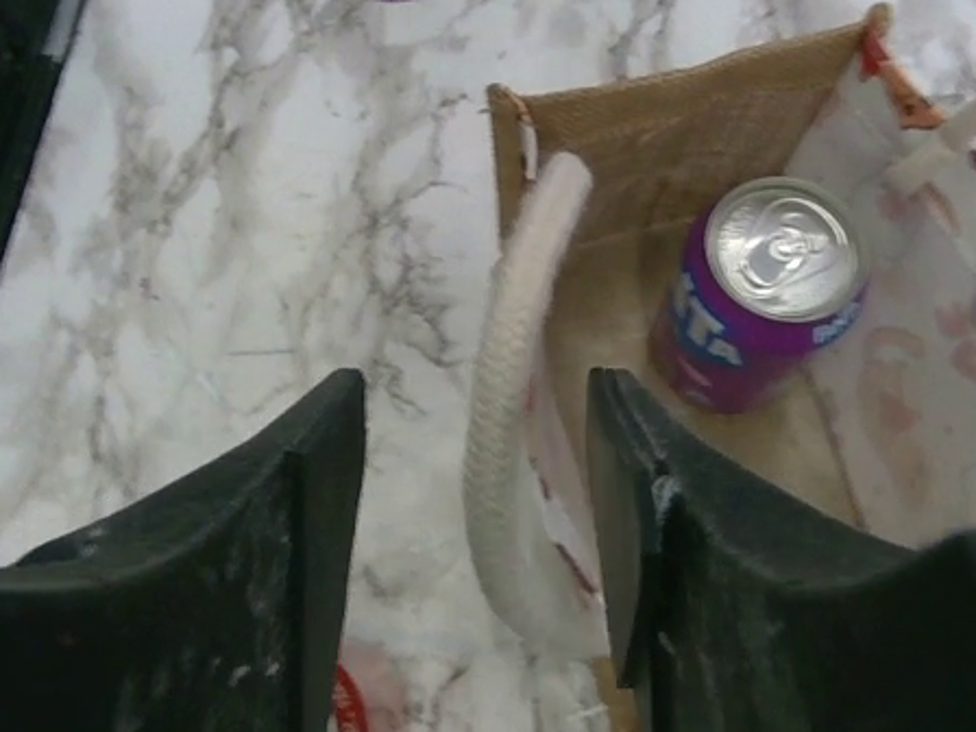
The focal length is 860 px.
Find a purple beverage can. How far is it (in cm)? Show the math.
Location: (776, 262)
Edge pixels: (697, 221), (806, 357)
Size in pixels = √((806 - 697)² + (357 - 221)²) = 174 px
Actual size ≈ 6.0 cm
Depth = focal length · actual size / size in pixels = 860 · 6.0 / 174 = 29.7 cm
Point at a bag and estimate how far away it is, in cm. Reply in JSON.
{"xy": [920, 428], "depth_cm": 31.5}
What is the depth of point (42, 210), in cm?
43.3
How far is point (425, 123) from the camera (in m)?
0.447
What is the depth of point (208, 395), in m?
0.394
